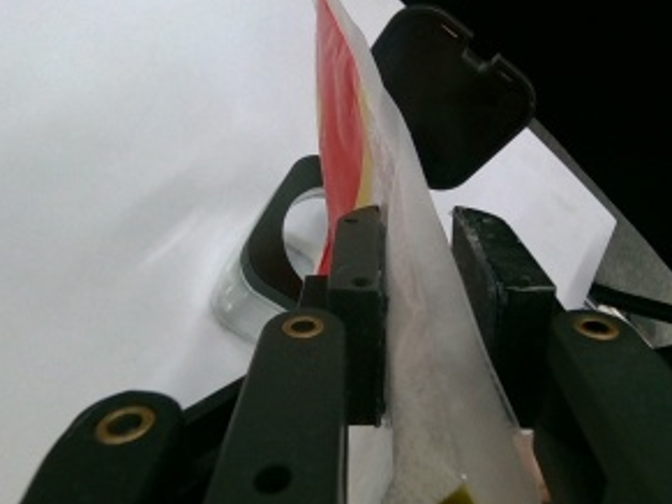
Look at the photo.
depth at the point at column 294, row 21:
37.3 cm
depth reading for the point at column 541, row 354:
7.9 cm
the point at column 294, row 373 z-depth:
6.6 cm
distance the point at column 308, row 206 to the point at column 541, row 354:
25.4 cm
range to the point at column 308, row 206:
32.4 cm
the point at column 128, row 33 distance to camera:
31.4 cm
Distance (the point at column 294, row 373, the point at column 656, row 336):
159.4 cm
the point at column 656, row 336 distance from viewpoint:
135.5 cm
